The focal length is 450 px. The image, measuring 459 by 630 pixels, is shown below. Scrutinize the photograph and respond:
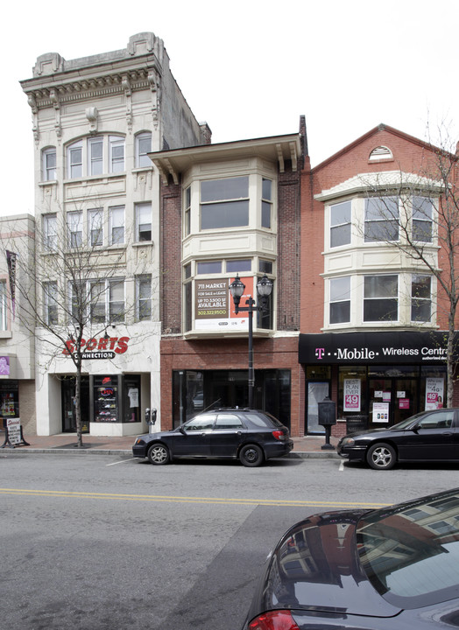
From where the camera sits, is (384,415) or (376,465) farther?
(384,415)

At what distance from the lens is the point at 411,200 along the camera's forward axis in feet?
48.2

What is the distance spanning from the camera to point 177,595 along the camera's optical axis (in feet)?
13.3

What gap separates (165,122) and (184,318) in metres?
8.23

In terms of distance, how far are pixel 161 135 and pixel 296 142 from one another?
566 centimetres

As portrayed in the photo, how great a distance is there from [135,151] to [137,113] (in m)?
1.57

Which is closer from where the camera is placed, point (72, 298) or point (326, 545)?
point (326, 545)

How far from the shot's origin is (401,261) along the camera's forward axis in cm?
1502

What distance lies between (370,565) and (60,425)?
1892 cm

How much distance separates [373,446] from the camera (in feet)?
32.9

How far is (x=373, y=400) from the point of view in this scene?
1554 centimetres

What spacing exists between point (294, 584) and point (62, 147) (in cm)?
2030

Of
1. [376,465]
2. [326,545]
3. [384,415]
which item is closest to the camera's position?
[326,545]

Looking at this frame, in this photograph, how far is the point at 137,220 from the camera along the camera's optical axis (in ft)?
60.1

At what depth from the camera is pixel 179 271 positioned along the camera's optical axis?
1762 cm

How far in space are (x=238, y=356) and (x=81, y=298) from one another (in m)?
5.88

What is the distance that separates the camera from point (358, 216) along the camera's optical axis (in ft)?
50.8

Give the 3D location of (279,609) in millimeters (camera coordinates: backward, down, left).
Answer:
(-2195, 1443, -247)

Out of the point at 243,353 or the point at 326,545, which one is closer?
the point at 326,545

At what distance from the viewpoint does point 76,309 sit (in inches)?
674

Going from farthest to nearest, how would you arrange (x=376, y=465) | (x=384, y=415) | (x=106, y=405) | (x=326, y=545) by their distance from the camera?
(x=106, y=405) → (x=384, y=415) → (x=376, y=465) → (x=326, y=545)

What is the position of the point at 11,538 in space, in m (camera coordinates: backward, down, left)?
(-5.71, 2.85, 2.77)

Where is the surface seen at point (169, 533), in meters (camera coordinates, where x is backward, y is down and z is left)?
(-5.72, 2.79, 0.77)
